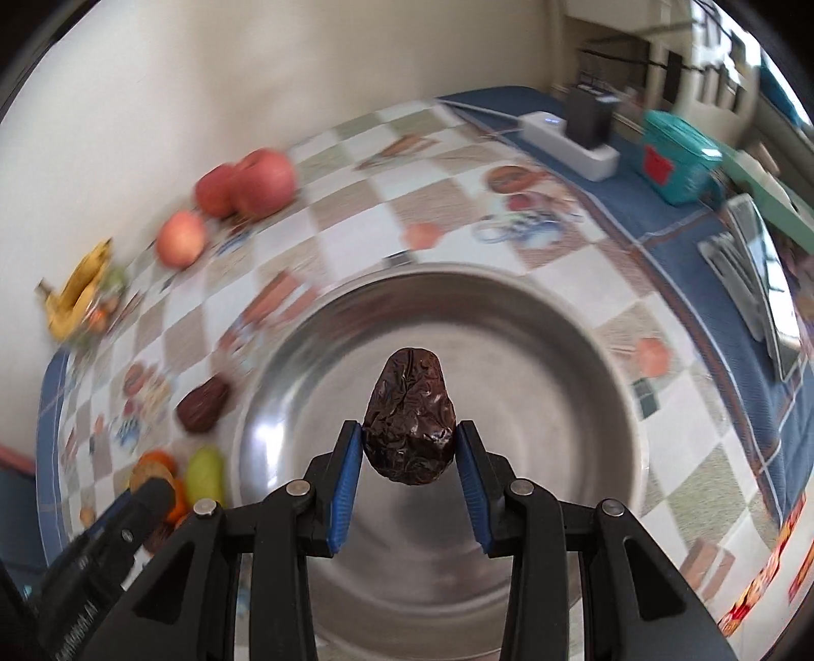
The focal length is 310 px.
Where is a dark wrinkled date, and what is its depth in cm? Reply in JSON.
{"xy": [408, 425], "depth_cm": 11.0}
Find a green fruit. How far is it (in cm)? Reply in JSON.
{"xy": [204, 469], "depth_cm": 16.2}
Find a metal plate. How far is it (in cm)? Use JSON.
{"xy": [411, 586], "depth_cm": 14.1}
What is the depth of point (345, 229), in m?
0.256
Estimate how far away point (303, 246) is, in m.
0.259
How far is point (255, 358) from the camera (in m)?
0.227
